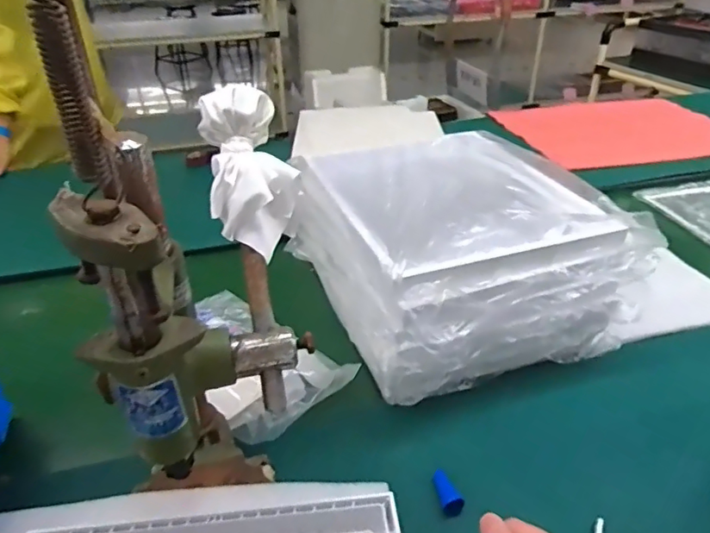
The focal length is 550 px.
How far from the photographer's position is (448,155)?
2.495ft

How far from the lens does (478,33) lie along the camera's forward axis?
8.434ft

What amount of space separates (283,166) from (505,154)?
17.68 inches

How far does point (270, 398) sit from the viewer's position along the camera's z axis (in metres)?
0.367

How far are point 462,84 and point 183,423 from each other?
249.3 cm

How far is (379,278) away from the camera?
53.1 cm

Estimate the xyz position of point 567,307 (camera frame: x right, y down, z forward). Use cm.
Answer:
(22.3, 4.3, 57.3)

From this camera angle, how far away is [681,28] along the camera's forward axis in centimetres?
177.4

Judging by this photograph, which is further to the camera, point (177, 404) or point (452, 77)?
point (452, 77)

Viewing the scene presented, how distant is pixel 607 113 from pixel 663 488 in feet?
3.717

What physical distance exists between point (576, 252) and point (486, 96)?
6.537 feet

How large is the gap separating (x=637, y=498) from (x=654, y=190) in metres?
0.687

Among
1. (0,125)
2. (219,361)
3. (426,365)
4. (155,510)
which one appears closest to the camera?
(219,361)

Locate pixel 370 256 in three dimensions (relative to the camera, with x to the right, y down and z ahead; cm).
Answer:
(1.6, -1.0, 54.4)

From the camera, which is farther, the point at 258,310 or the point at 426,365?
the point at 426,365

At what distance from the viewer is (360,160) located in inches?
29.62

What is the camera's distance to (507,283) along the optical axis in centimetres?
54.9

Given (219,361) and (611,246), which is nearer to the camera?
(219,361)

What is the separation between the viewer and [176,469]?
380 mm

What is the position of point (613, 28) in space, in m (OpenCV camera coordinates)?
(0.928, -0.851, 1.955)

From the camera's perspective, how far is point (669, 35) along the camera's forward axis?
184.4 centimetres

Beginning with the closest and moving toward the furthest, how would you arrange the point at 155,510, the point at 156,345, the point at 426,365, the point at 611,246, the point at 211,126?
the point at 156,345 → the point at 211,126 → the point at 155,510 → the point at 426,365 → the point at 611,246

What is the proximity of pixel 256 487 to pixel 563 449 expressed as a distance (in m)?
0.306
